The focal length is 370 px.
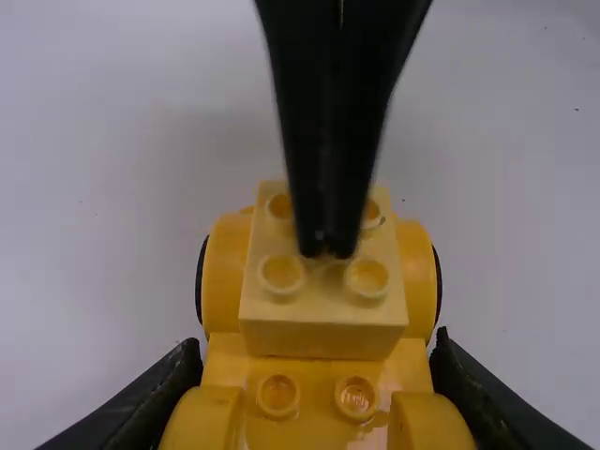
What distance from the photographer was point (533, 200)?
0.475ft

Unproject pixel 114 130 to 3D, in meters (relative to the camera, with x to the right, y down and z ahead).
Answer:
(-0.087, -0.044, 0.163)

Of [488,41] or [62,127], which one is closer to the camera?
[62,127]

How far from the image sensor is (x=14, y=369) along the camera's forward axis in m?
0.099

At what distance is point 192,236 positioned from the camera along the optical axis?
0.421 feet

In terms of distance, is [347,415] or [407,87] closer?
[347,415]

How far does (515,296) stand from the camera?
0.118 metres

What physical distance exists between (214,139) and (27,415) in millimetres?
115

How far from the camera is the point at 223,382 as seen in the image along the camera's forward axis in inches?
2.93

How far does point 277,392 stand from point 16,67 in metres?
0.223

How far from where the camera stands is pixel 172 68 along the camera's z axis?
196mm

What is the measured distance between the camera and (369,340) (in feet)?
0.235

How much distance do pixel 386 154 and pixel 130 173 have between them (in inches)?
4.20

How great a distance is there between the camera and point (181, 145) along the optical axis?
158 millimetres

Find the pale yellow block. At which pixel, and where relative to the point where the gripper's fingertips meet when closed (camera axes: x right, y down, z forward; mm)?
(323, 328), offset (2, -16, -26)

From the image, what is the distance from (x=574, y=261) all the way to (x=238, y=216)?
117 mm

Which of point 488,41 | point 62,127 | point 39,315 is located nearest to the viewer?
point 39,315

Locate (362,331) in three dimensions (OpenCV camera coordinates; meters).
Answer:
(0.010, 0.019, 0.069)
